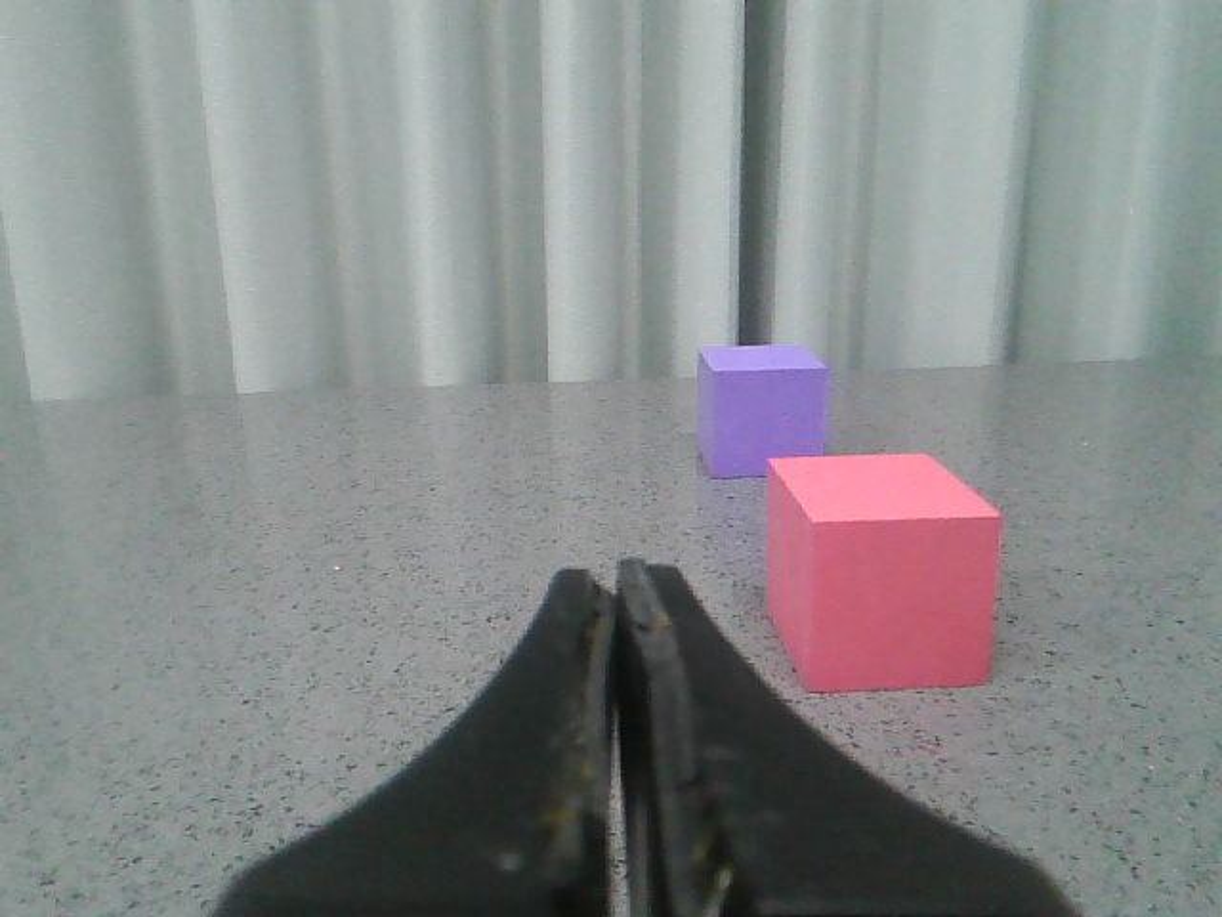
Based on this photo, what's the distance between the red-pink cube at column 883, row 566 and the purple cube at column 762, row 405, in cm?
The distance is about 20.7 cm.

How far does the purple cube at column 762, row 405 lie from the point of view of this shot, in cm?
49.7 cm.

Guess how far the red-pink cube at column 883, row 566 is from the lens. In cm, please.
That's 29.7 cm.

